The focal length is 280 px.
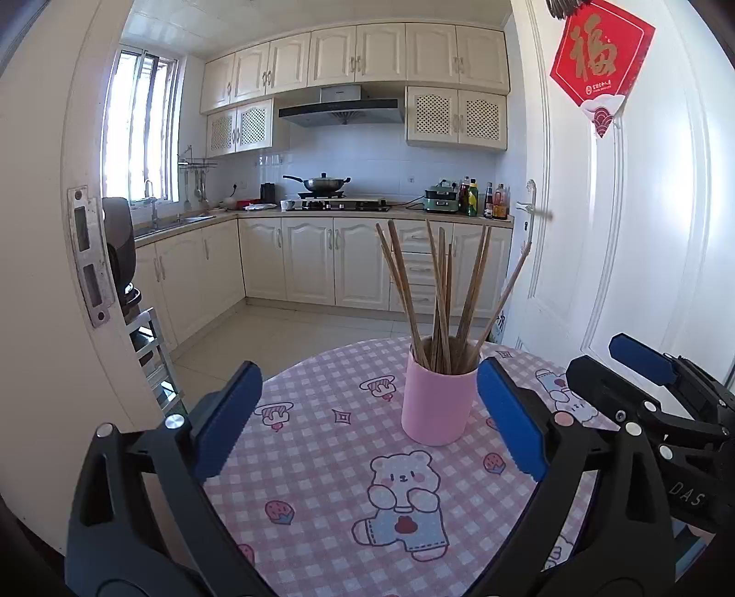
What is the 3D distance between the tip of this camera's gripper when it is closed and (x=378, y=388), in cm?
27.4

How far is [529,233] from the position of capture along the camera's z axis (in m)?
0.788

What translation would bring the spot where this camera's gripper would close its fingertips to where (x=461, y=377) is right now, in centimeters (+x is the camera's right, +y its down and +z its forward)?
(8.5, 5.2, 11.3)

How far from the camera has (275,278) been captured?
84.06 inches

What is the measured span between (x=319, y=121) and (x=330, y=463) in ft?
7.599

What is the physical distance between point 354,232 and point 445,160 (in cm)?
99.1

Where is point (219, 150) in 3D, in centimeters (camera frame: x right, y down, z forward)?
(-136.2, -120.3, 212.0)

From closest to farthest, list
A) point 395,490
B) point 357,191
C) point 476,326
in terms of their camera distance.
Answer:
point 395,490, point 476,326, point 357,191

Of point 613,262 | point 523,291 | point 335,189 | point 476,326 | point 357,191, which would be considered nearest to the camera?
point 613,262

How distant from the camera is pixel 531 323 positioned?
0.781m

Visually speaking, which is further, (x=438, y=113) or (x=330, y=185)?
(x=330, y=185)

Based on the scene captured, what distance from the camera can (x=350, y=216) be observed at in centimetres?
185.9

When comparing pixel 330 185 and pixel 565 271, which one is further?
pixel 330 185

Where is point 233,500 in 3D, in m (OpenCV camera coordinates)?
(-0.134, 0.214, 0.193)

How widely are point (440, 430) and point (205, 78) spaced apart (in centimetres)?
300.2

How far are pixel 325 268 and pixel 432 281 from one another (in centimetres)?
76.2

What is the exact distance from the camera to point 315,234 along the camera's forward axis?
1.945 m

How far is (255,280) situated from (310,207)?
2.422 ft

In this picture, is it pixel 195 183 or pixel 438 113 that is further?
pixel 195 183

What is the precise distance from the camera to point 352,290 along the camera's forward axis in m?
2.052

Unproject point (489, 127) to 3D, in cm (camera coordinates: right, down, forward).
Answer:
(87.3, -113.2, 171.5)

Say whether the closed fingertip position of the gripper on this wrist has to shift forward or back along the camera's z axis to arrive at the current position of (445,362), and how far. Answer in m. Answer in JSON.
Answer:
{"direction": "forward", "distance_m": 0.167}

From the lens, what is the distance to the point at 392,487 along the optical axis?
0.750 ft

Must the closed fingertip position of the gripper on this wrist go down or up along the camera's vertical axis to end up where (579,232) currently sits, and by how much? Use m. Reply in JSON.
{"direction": "up", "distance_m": 0.159}

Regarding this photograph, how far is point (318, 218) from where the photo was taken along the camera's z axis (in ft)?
6.247

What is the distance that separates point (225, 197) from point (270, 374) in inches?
76.70

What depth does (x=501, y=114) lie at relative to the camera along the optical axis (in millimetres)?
1657
